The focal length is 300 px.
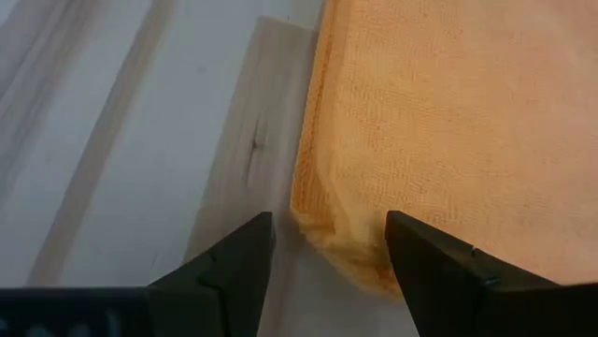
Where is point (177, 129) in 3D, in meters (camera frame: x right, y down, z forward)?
(-0.045, -0.015, 0.110)

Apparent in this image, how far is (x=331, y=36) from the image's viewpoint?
0.131m

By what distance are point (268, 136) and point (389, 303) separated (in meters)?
0.075

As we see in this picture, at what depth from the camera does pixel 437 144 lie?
0.126m

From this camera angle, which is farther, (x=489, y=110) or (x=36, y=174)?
(x=489, y=110)

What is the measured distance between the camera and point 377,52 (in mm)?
133

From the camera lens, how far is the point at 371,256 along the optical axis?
10.8 cm

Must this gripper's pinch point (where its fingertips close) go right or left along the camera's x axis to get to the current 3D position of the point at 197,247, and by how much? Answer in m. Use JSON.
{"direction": "left", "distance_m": 0.045}

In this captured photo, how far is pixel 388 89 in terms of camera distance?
0.422 feet

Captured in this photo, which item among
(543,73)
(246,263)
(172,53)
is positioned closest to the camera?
(246,263)

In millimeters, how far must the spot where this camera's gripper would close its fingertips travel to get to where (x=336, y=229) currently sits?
4

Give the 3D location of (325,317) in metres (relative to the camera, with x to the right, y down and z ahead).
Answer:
(0.009, 0.050, 0.104)

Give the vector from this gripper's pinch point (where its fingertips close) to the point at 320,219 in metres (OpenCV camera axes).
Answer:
(-0.003, -0.001, 0.000)

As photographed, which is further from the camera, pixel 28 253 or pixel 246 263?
pixel 28 253

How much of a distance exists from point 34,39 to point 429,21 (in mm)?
162

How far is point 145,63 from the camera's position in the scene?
0.114 metres

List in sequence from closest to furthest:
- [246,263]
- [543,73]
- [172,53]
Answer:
[246,263] < [172,53] < [543,73]

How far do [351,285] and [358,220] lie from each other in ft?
0.075

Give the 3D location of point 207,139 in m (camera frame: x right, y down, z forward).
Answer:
(-0.034, -0.011, 0.111)

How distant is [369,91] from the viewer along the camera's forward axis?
4.99 inches

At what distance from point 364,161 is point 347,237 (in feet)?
0.100

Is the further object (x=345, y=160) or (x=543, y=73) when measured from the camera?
(x=543, y=73)

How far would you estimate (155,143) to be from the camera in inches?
4.23

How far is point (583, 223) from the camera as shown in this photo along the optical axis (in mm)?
130

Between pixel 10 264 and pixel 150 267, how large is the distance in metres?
0.040

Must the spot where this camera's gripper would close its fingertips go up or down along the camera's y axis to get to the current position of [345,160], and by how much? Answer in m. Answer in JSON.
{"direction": "up", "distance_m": 0.022}
